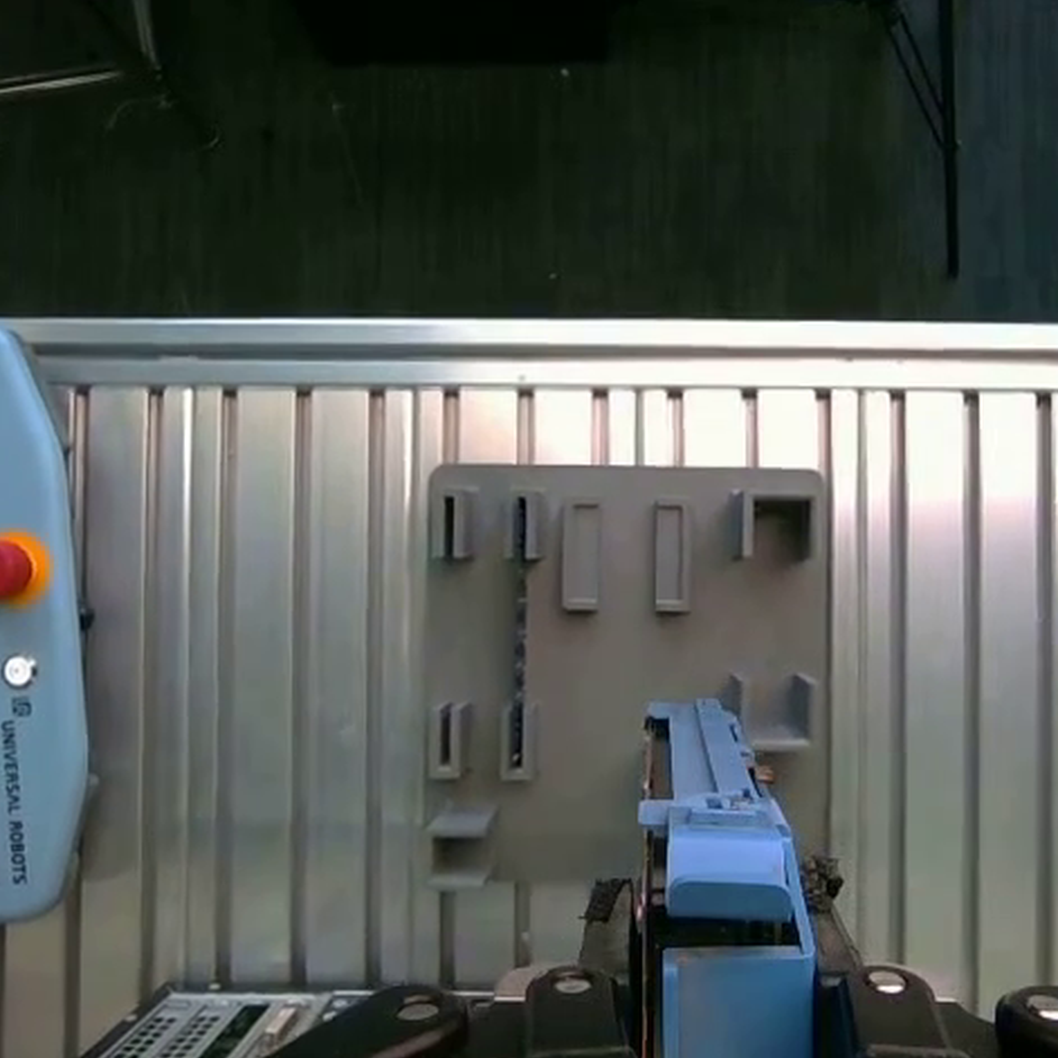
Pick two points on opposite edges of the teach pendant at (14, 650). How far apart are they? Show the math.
Physical size ≈ 28.5 cm
Opposite edges: (14, 335), (14, 919)
Size in the image = 919 - 335 = 584 px
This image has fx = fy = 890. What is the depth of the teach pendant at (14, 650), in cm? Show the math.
Distance from the camera = focal length * physical size / size in the image = 890 * 28.5 / 584 = 43.4 cm
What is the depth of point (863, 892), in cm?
47.0
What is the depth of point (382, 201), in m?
1.30
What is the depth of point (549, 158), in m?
1.30
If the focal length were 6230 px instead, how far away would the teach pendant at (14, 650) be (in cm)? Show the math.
Distance from the camera = focal length * physical size / size in the image = 6230 * 28.5 / 584 = 304.0 cm
